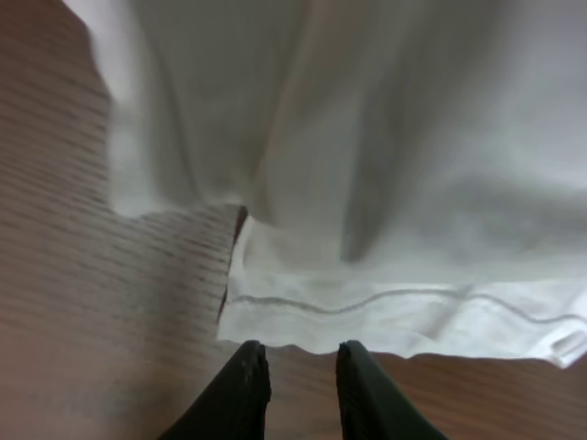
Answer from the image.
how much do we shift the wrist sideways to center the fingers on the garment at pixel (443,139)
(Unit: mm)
Right by 46 millimeters
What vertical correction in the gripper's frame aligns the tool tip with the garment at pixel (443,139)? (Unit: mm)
Up by 40 millimeters
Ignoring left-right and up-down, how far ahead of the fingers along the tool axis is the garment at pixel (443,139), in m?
0.055 meters
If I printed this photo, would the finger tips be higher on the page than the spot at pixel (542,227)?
No
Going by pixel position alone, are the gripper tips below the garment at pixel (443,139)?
Yes
